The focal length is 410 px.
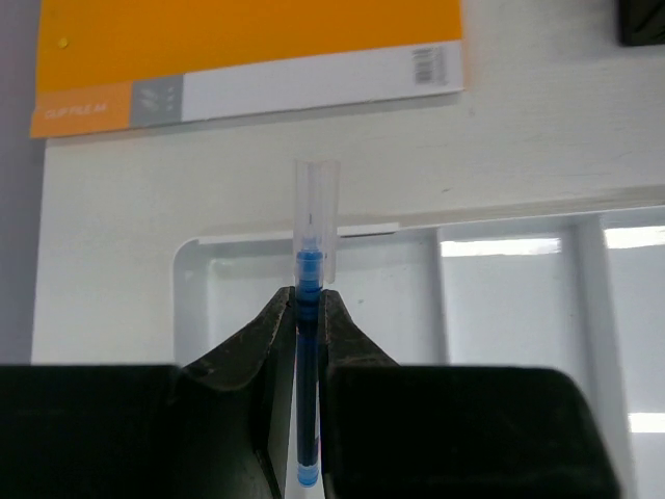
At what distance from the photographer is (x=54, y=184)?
0.318 meters

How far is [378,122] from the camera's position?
0.879 ft

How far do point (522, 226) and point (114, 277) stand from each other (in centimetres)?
27.6

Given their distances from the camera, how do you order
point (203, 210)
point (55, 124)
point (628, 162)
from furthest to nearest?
1. point (55, 124)
2. point (203, 210)
3. point (628, 162)

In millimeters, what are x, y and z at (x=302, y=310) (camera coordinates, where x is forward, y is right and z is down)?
(133, -7, 18)

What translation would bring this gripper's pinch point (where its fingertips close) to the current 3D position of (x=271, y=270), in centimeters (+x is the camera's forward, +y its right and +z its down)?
(12.2, -3.0, -0.5)

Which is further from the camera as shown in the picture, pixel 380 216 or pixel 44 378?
pixel 380 216

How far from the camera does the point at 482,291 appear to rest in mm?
242

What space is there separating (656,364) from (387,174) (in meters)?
0.184

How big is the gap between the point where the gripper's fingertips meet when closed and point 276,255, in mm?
126

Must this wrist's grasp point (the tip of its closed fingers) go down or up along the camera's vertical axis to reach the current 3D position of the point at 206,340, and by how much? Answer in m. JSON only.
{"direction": "down", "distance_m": 0.041}

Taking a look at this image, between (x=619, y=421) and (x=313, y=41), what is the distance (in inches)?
11.65

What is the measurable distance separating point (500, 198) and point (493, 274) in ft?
0.156

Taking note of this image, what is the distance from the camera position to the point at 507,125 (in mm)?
251

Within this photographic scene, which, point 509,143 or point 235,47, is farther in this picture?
point 235,47

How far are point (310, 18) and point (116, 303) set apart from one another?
0.801 ft

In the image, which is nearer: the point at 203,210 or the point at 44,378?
the point at 44,378

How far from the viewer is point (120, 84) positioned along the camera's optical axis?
1.002ft

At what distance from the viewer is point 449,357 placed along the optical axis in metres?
0.240

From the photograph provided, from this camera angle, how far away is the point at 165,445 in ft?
0.116

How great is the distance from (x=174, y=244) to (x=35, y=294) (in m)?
0.124

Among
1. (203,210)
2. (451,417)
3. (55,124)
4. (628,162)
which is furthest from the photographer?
(55,124)

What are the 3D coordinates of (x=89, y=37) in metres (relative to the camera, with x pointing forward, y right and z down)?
(0.316, -0.184, -0.169)

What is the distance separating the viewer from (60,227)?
31.3 cm

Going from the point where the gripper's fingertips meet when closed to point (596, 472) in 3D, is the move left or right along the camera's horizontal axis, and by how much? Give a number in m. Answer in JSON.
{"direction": "right", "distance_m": 0.026}

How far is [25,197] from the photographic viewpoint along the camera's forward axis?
0.331 metres

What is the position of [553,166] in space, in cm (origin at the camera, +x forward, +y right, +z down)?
(24.3, 13.8, -5.2)
